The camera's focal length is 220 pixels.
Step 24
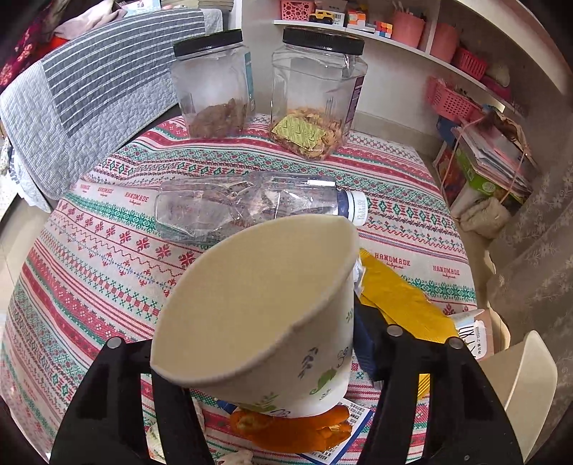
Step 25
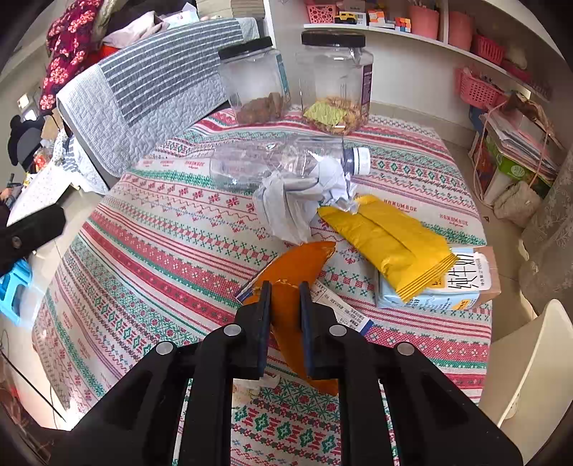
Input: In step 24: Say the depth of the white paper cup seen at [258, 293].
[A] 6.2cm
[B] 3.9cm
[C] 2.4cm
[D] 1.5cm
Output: A
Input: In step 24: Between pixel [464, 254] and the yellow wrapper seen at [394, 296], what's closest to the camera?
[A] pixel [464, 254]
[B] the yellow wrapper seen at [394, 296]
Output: B
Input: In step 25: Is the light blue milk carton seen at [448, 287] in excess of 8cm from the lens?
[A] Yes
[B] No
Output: A
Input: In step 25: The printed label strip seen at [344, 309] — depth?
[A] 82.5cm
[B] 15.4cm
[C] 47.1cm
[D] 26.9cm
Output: B
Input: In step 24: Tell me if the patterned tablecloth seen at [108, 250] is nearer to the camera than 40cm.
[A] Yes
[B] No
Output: A
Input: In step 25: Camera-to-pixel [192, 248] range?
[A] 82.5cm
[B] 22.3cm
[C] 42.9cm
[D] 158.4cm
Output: B
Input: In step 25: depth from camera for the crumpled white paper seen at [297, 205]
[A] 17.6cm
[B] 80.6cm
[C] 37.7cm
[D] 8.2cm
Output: A
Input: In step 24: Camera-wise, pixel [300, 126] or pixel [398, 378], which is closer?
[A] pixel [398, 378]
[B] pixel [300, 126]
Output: A
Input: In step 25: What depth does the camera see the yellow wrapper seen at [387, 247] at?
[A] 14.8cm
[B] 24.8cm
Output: A
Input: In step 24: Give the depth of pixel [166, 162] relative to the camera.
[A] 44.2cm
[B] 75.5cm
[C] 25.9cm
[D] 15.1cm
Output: C
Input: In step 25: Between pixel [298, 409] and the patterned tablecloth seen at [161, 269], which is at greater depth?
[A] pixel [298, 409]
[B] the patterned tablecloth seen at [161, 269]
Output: B
